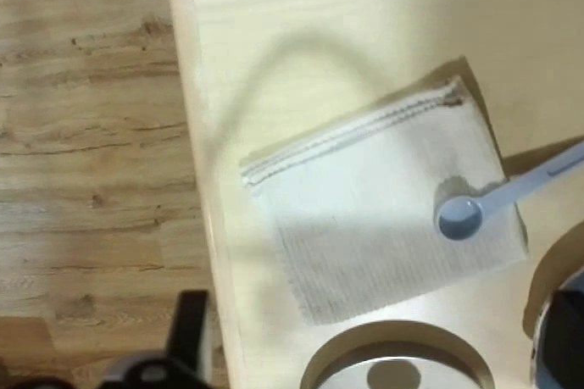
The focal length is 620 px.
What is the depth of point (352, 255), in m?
0.59
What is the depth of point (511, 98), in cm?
51.8
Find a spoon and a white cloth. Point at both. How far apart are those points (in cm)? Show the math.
Spoon: at (463, 213), depth ~ 54.8 cm
White cloth: at (347, 190), depth ~ 55.8 cm
Offset in the image plane ~ 10.3 cm
Depth offset = 55.8 - 54.8 = 1.0 cm
Distance = sqrt(offset in the image plane**2 + depth offset**2) = sqrt(10.3**2 + 1.0**2) = 10.3 cm
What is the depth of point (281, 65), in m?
0.53
